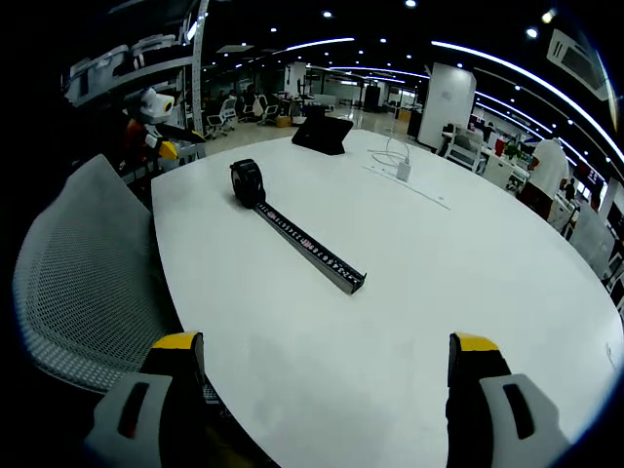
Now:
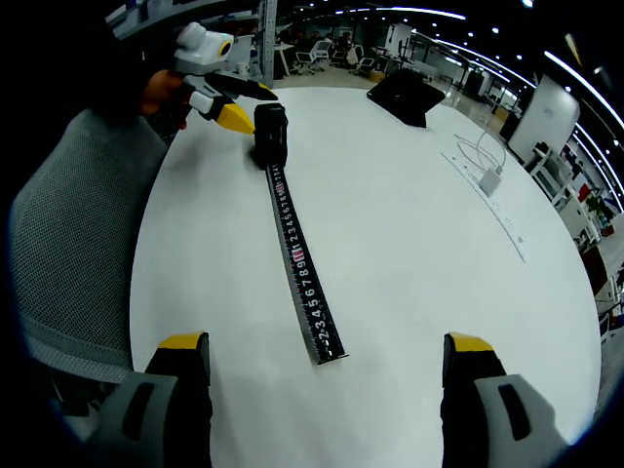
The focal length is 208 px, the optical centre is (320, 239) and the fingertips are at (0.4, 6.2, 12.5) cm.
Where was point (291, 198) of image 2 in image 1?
[283, 217]
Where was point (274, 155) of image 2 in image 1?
[255, 198]
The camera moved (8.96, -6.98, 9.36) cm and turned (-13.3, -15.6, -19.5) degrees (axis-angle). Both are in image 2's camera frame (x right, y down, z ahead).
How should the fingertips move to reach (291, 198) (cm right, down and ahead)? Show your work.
In image 1: (283, 217)
Lens distortion: small
Without the rotation = (283, 217) rotated by (13.3, 15.6, 19.5) degrees = (357, 165)
Parallax in x = 357 − 291 = 66 px
Pixels from centre = 357 − 320 = 37 px
Depth = (focal length × move right − pixels from centre × move ahead) / parallax = (208 × 8.96 − 37 × 9.36) / 66 = (1863.68 − 346.32) / 66 = 1517.36 / 66 = 23.0 cm
Right of the camera = (x − centre x) × depth / focal length = (291 − 320) × 23.0 / 208 = -3.2 cm
Down from the camera = (y − centre y) × depth / focal length = (198 − 239) × 23.0 / 208 = -4.5 cm
From the fingertips = (right, down, depth) − fingertips = (-3.2, -4.5, 23.0) − (0.4, 6.2, 12.5) = (-3.6, -10.7, 10.5) cm
Between the fingers? no
